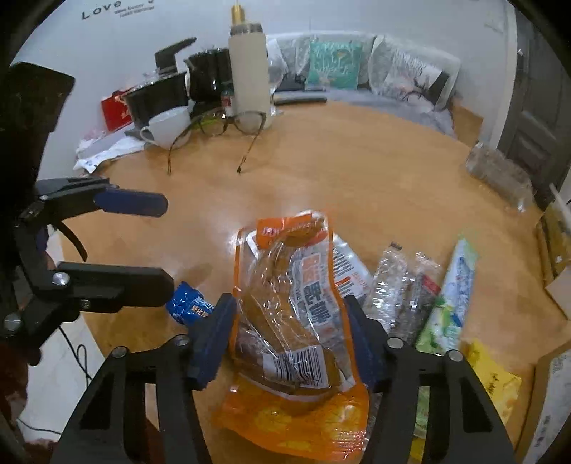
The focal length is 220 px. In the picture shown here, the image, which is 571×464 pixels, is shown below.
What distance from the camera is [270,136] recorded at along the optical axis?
346 millimetres

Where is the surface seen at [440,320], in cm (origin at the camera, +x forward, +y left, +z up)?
(10.6, -9.9, -5.5)

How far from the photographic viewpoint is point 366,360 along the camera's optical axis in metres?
0.070

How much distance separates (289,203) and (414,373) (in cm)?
18.8

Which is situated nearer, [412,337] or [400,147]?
[412,337]

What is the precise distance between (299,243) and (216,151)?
0.241 metres

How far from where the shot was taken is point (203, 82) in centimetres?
42.8

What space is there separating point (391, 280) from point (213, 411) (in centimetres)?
14.8

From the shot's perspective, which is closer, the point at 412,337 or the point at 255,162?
the point at 412,337

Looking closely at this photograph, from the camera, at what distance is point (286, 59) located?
4.485 feet

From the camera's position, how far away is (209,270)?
16.6 centimetres

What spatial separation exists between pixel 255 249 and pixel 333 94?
4.075 feet

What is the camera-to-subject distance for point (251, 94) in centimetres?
32.3

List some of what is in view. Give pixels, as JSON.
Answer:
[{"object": "yellow pack", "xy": [493, 382]}]

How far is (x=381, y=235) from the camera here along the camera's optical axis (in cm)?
18.7

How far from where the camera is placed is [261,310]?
0.390 feet

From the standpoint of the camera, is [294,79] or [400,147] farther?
[294,79]

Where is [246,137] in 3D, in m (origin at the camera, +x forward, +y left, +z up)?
(0.348, 0.066, 0.162)
